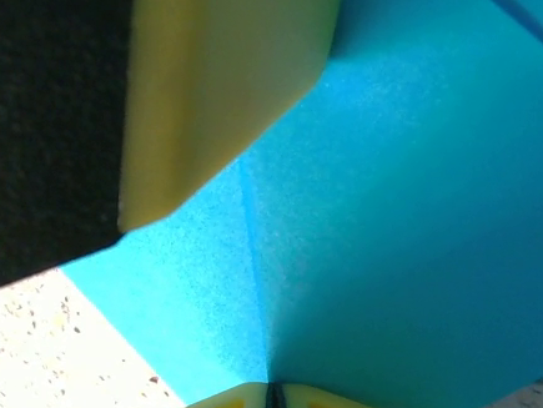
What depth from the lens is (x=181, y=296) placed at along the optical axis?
0.100 meters

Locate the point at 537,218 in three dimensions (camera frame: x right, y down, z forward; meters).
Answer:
(0.034, 0.002, 0.062)

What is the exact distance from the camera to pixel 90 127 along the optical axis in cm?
3.6

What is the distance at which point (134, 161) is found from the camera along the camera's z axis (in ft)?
0.125

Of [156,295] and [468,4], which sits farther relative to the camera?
[156,295]

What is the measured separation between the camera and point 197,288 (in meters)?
0.097

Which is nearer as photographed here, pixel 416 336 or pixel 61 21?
pixel 61 21

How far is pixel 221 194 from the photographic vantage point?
0.086 metres

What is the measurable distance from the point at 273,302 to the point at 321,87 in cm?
3.9

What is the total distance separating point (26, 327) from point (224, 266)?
80 mm

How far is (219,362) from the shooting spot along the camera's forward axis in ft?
0.329

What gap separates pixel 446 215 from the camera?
0.224 ft

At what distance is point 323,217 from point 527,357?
0.035 meters

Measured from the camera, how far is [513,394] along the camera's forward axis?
71 mm

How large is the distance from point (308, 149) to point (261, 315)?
0.034 meters

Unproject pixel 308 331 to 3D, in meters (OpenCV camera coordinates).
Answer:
(0.007, 0.023, 0.086)

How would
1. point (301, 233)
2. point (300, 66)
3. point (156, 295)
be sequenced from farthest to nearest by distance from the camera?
point (156, 295) → point (301, 233) → point (300, 66)

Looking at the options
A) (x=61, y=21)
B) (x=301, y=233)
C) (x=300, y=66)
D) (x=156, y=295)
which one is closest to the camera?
(x=61, y=21)

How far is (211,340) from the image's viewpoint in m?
0.099

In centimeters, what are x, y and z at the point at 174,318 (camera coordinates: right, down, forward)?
(-2.1, 2.5, 10.3)

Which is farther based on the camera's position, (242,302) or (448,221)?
(242,302)

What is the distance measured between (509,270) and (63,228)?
5.7cm
